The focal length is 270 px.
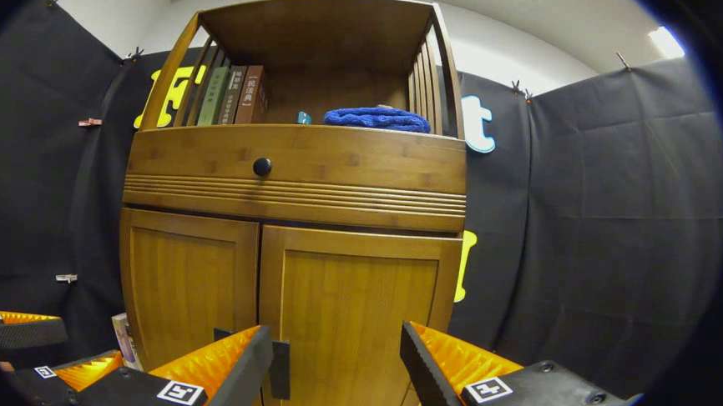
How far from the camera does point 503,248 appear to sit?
95.5 cm

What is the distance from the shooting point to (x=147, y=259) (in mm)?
312

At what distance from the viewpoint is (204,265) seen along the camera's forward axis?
320 mm

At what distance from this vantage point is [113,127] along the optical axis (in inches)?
25.31

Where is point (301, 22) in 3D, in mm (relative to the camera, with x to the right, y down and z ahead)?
(-130, -502, 503)

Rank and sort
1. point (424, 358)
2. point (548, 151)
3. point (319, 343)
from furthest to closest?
point (548, 151) → point (319, 343) → point (424, 358)

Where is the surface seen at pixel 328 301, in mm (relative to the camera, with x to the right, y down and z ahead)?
(-42, 149, 333)

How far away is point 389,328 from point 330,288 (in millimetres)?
108

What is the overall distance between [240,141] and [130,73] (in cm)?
99.7

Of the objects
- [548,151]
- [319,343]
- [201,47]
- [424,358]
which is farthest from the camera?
[548,151]

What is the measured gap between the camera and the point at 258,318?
326mm

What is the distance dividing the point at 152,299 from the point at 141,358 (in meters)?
0.177

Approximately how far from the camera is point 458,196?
352 millimetres

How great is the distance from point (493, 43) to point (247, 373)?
1.704 meters

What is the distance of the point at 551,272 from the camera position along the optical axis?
0.816 metres

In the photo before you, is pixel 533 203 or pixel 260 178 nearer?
pixel 260 178

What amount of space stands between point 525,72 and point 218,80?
146.5 centimetres

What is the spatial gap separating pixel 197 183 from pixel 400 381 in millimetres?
459

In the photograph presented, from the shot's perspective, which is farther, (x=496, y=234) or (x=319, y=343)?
(x=496, y=234)

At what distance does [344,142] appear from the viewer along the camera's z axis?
0.349 meters

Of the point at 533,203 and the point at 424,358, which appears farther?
the point at 533,203

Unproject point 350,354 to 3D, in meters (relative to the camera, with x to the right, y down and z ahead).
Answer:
(-0.010, 0.249, 0.330)

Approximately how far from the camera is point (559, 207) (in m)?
0.841
